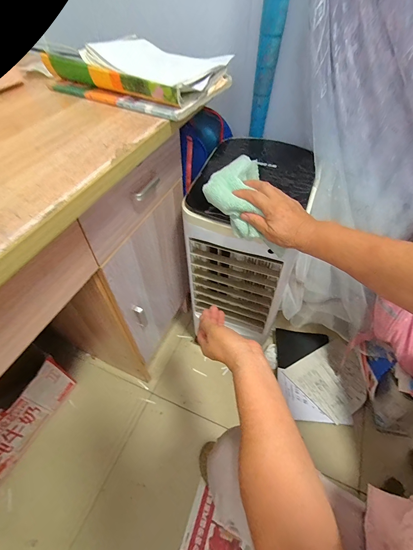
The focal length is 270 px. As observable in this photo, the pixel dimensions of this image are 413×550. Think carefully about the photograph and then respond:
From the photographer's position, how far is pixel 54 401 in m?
0.77

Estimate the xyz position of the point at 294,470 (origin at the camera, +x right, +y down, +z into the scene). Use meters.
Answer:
(0.093, 0.208, 0.291)

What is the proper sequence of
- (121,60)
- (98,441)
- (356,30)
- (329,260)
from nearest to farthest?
(329,260) → (356,30) → (121,60) → (98,441)

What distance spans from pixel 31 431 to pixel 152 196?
701 millimetres

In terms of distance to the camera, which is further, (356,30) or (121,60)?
(121,60)

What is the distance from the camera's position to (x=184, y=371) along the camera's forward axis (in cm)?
87.9

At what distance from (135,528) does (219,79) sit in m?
0.97

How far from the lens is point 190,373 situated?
2.875ft

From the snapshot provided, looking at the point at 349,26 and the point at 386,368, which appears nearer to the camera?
the point at 349,26

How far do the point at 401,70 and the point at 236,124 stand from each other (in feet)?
1.22

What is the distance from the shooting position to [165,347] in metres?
0.92

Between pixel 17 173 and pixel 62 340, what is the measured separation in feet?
2.45

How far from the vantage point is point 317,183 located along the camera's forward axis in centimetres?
53.2

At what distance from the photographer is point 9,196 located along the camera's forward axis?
0.28 metres

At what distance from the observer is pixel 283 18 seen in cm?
49.9

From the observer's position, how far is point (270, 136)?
0.66 m

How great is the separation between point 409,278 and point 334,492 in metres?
0.30

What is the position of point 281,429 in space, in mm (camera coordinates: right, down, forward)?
(88, 181, 320)

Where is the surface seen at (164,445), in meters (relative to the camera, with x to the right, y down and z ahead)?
(-0.116, 0.470, 0.753)

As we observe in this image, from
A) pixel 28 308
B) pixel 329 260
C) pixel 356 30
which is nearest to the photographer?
pixel 28 308

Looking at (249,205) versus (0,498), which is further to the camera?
(0,498)

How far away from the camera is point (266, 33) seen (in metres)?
0.52

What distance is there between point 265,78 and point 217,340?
556 millimetres
